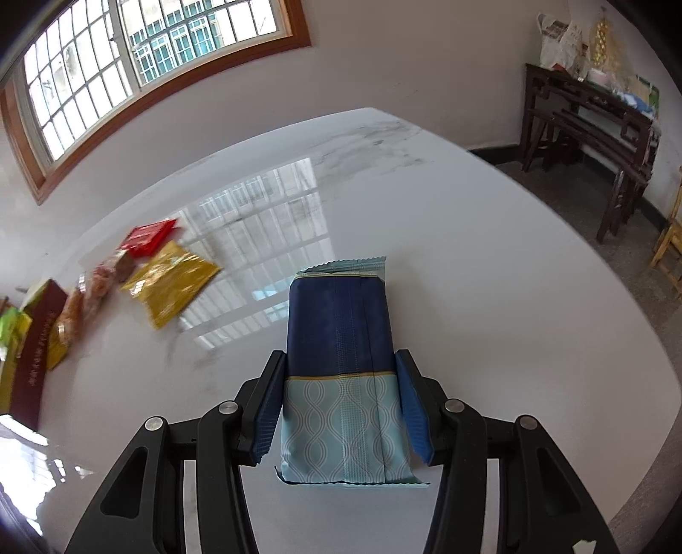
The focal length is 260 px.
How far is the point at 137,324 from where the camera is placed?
0.182m

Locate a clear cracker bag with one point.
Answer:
(85, 298)

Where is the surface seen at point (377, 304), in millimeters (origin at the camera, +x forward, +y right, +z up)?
(133, 19, -8)

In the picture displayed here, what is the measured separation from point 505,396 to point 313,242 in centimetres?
17.0

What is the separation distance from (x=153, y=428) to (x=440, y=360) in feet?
0.431

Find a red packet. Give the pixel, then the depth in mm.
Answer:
(147, 232), 262 mm

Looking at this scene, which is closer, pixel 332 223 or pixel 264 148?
pixel 332 223

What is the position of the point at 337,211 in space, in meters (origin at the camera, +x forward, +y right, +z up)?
(0.225, -0.002, 0.069)

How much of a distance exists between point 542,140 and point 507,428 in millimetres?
2054

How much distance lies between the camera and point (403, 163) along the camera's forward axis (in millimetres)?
270

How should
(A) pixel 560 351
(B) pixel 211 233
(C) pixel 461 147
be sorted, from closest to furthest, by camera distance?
(A) pixel 560 351, (B) pixel 211 233, (C) pixel 461 147

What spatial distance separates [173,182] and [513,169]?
192.6 cm

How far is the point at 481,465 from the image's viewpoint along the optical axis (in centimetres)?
4.8

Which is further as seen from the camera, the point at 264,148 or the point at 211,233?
the point at 264,148

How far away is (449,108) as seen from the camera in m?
1.086

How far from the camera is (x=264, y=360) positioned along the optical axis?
14.4cm

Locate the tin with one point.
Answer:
(34, 354)

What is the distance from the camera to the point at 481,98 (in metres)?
1.065

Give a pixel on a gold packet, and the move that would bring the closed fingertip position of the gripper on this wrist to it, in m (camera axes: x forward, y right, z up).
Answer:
(171, 279), offset (0.060, -0.143, 0.045)

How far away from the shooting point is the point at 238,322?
0.165 metres

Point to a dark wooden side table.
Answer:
[597,115]

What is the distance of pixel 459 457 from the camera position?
5.3 cm
